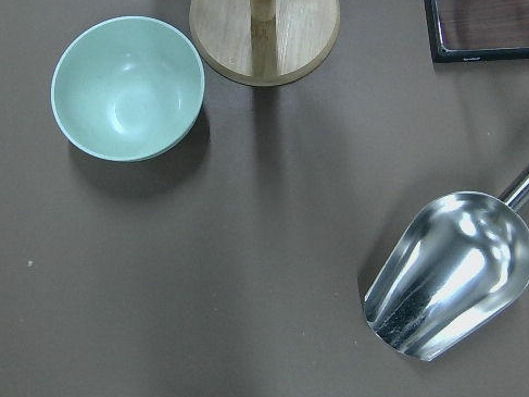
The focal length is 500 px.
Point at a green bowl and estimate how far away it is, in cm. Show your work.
Position in the image: (127, 90)
Edge pixels: (50, 89), (204, 89)
Size in the image = 204 - 50 = 154 px
Real size ≈ 13.5 cm
Distance from the camera = focal length · real size / size in the image = 500 · 13.5 / 154 = 43.8 cm
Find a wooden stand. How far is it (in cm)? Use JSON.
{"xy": [266, 13], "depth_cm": 47.9}
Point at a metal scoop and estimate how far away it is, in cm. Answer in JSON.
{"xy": [452, 274], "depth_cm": 41.4}
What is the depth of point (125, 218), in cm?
46.2
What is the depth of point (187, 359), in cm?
42.7
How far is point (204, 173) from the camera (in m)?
0.469
